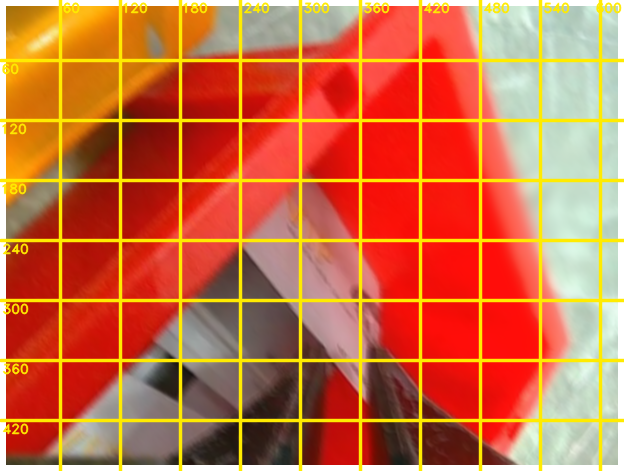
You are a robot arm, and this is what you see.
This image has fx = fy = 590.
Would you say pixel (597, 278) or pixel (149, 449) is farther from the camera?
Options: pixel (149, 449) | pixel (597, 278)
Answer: pixel (597, 278)
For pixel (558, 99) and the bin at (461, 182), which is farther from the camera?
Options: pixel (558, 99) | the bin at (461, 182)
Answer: pixel (558, 99)
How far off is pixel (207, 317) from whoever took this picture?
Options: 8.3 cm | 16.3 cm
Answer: 16.3 cm
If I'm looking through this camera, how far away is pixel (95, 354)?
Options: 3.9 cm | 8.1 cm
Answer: 8.1 cm
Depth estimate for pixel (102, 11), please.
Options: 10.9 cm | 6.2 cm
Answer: 10.9 cm
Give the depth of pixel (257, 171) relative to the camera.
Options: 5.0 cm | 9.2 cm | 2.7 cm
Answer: 9.2 cm
